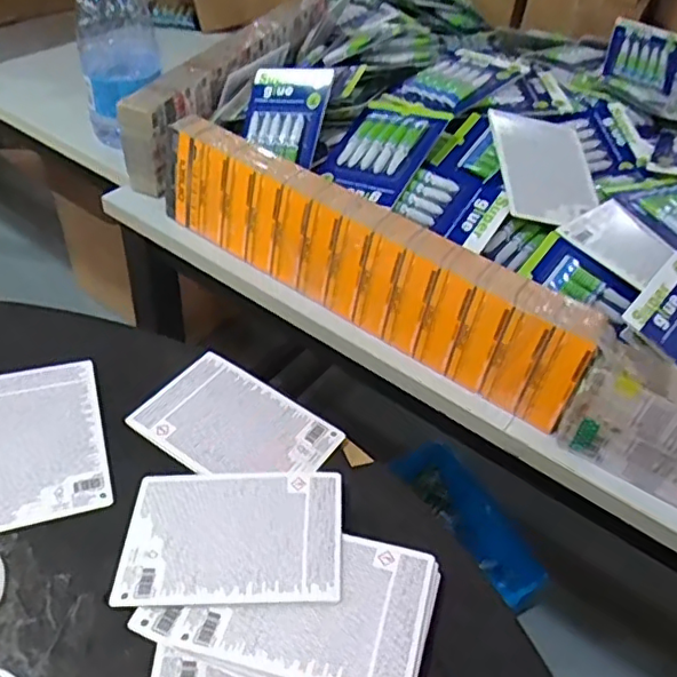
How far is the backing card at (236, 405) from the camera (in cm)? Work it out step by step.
Edges: (171, 380), (317, 471)
Real size ≈ 15.7 cm
Size in the image = √((317 - 171)² + (471 - 380)²) = 172 px
Focal length ≈ 660 px
Depth = focal length · real size / size in the image = 660 · 15.7 / 172 = 60.2 cm
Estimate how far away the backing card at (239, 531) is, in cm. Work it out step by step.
Edges: (124, 541), (341, 537)
Real size ≈ 17.1 cm
Size in the image = √((341 - 124)² + (541 - 537)²) = 217 px
Depth = focal length · real size / size in the image = 660 · 17.1 / 217 = 52.0 cm
